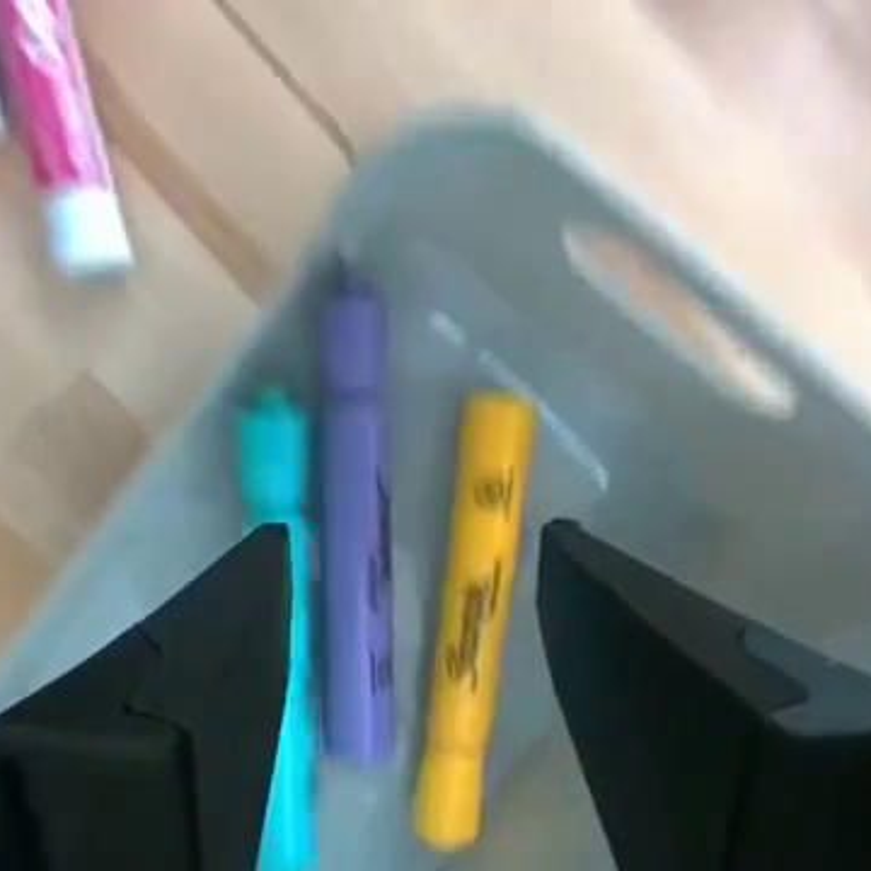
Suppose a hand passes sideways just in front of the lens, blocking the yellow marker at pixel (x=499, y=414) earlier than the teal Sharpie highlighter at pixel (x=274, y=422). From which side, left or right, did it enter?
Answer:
right
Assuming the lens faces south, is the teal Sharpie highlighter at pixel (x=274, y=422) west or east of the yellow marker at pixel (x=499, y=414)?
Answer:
east
